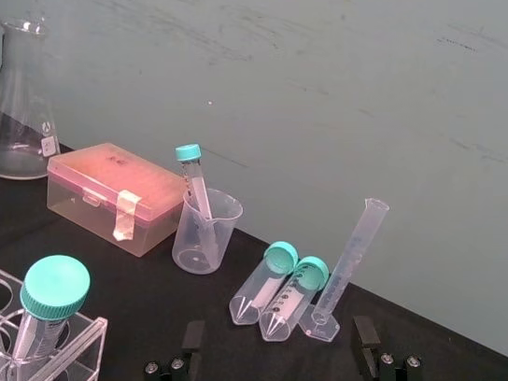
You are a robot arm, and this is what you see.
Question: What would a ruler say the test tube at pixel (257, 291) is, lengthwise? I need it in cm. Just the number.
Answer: 8.4

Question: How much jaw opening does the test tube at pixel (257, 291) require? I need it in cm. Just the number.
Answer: 2.8

